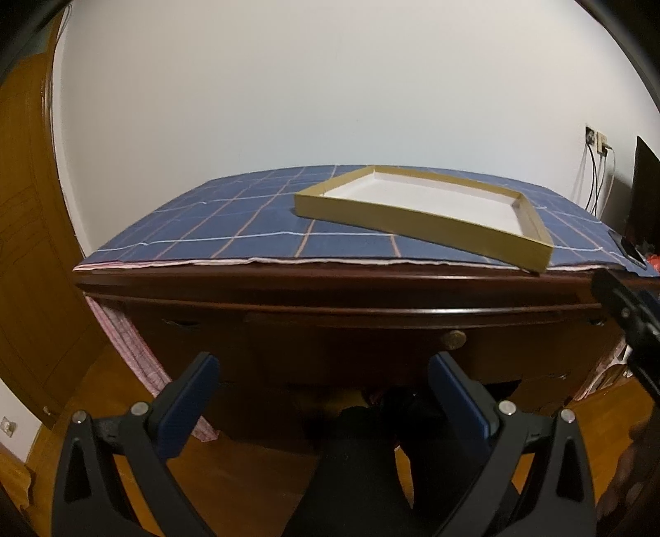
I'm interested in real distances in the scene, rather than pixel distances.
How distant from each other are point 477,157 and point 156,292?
93.8cm

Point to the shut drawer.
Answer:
[371,351]

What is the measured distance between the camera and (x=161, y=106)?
710 mm

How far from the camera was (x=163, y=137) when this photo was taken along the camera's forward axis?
79.5 cm

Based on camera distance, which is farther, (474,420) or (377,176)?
(377,176)

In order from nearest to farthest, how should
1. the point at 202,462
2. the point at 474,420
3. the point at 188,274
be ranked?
the point at 474,420 < the point at 188,274 < the point at 202,462

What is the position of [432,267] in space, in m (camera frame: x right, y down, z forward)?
(0.088, -0.010, 0.192)

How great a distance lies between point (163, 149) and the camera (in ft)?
2.711

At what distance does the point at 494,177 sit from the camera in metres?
0.646

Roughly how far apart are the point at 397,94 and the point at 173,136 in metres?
0.878

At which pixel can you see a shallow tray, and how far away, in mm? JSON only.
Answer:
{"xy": [412, 198], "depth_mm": 358}

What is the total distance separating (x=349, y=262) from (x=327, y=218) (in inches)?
3.75

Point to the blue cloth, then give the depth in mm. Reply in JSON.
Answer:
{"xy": [230, 223], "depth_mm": 306}

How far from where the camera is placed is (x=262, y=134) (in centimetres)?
76.4

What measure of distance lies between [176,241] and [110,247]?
0.566 feet

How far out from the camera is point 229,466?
71.5 centimetres

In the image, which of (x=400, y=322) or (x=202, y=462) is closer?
(x=400, y=322)

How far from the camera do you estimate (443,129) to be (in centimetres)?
65.0

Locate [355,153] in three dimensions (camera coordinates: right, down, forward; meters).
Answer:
(0.104, -0.416, 0.758)

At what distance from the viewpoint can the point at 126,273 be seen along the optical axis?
0.239m

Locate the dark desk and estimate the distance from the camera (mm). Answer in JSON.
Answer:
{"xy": [330, 289], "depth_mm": 207}
